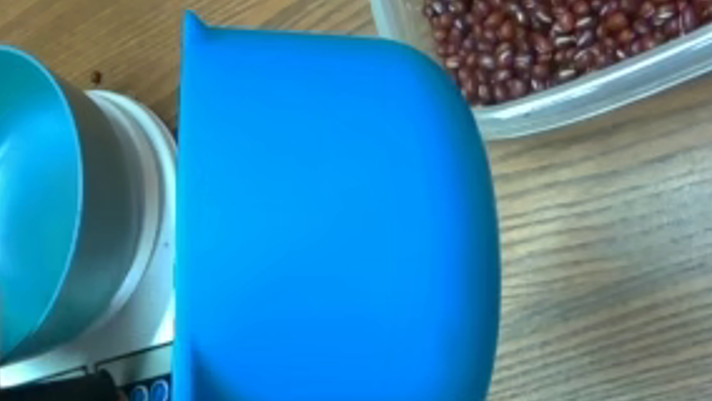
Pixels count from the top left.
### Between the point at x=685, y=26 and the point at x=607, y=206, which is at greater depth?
point at x=607, y=206

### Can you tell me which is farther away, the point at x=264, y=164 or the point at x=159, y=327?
point at x=159, y=327

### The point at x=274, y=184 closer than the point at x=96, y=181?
yes

